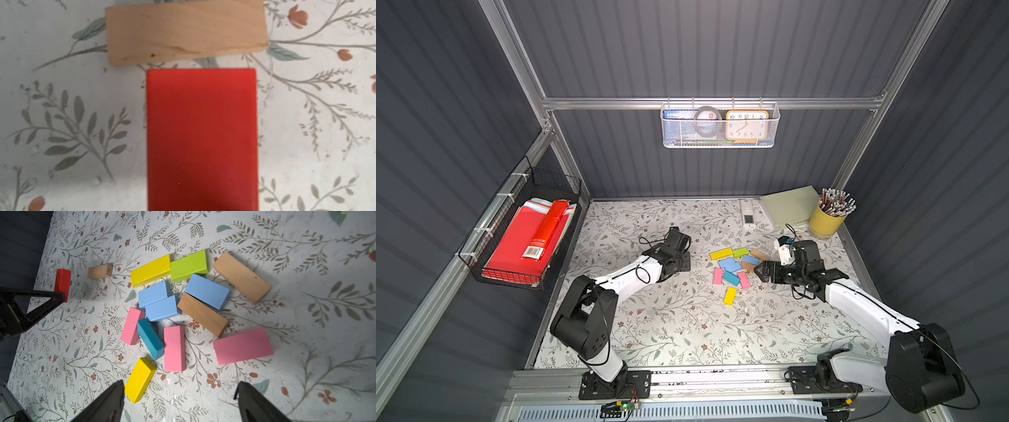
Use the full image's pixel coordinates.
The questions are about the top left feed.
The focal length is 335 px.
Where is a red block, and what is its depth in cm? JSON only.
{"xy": [201, 193], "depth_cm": 8.3}
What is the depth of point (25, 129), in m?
0.153
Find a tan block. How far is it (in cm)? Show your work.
Location: (186, 30)
Edge pixels: (106, 37), (266, 24)
Size in pixels = sqrt((266 - 106)^2 + (37 - 24)^2) = 161 px
True size: about 7.4 cm
Depth = focal length * true size / size in pixels = 335 * 7.4 / 161 = 15.4 cm
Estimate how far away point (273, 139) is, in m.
0.168
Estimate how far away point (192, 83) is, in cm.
8.6
